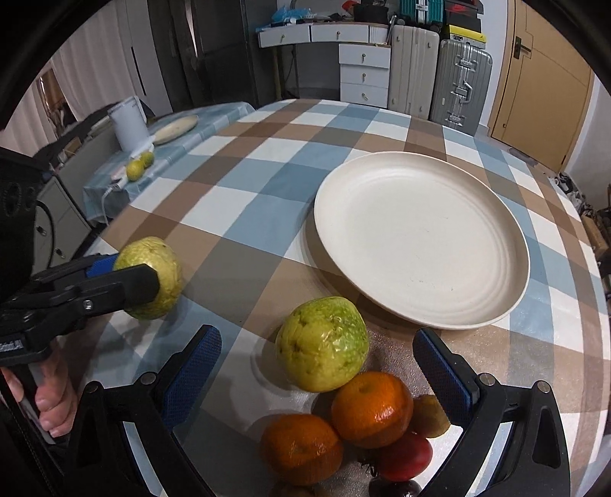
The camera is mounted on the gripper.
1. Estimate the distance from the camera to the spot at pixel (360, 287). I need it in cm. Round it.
It's about 14 centimeters away.
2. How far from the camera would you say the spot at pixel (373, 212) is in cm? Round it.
The depth is 21 centimeters.
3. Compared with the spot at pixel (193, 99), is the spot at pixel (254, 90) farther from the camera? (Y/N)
N.
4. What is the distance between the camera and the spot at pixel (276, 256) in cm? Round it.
About 19 centimeters.
